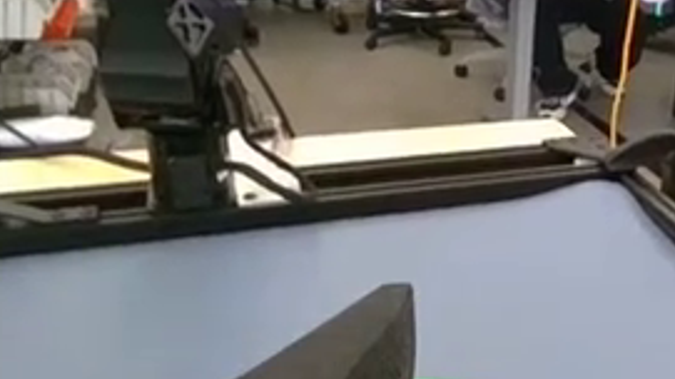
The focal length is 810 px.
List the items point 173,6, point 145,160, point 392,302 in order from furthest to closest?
point 145,160 > point 173,6 > point 392,302

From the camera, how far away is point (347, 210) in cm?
66.3

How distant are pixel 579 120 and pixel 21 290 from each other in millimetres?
2559

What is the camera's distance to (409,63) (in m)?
3.555

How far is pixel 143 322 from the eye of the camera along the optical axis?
553 mm

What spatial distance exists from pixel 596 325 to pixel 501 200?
189 millimetres

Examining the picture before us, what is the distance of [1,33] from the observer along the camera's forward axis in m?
2.626

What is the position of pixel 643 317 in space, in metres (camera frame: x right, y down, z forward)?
(0.206, 0.088, 0.516)

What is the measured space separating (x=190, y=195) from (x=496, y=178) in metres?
0.247

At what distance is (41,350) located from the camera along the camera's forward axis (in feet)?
1.749

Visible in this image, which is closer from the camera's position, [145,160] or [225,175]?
[225,175]

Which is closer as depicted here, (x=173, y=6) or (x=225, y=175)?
(x=173, y=6)

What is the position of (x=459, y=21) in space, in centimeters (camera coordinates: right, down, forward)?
(59.0, -80.7, 381.2)

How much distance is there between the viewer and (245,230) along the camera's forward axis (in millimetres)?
655

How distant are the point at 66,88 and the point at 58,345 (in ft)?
8.077

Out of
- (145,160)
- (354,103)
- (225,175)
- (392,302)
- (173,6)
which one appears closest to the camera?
(392,302)

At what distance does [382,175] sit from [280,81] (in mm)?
2701

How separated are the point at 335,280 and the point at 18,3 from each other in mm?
2300

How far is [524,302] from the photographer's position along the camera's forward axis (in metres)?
0.542

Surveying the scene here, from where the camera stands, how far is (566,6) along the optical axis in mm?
2813

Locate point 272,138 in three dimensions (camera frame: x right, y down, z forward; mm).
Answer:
(-53, -46, 757)

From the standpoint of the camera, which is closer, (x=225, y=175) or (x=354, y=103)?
(x=225, y=175)

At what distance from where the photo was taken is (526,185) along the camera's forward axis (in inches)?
26.83
